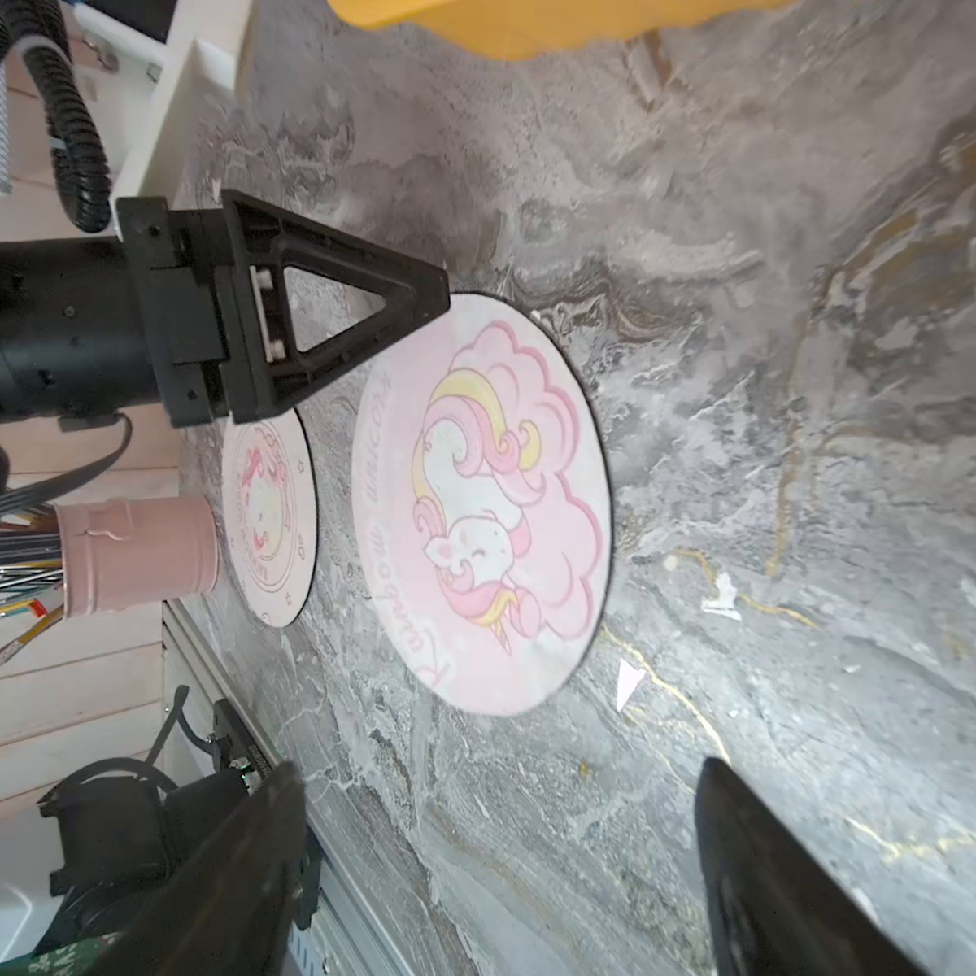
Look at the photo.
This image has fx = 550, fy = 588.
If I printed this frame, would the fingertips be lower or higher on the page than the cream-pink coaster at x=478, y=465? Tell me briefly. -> The fingertips are lower in the frame.
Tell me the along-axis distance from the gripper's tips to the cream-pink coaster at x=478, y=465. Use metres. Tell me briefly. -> Close to 0.163 m.
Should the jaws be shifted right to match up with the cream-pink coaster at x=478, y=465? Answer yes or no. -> no
